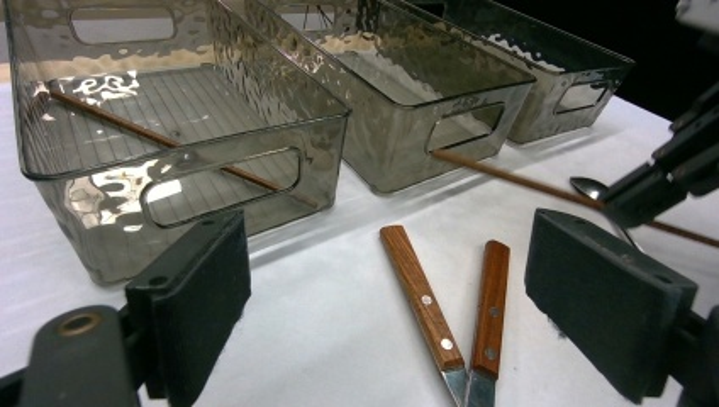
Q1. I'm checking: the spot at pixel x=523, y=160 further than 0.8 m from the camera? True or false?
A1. false

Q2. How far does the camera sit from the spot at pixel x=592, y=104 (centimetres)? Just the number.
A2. 39.8

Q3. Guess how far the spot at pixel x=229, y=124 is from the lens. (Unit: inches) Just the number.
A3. 12.7

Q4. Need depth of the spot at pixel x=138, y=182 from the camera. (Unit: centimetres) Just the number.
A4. 16.5

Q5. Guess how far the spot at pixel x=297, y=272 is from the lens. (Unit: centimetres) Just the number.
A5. 22.0

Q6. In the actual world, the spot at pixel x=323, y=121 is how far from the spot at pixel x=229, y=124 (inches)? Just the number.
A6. 6.0

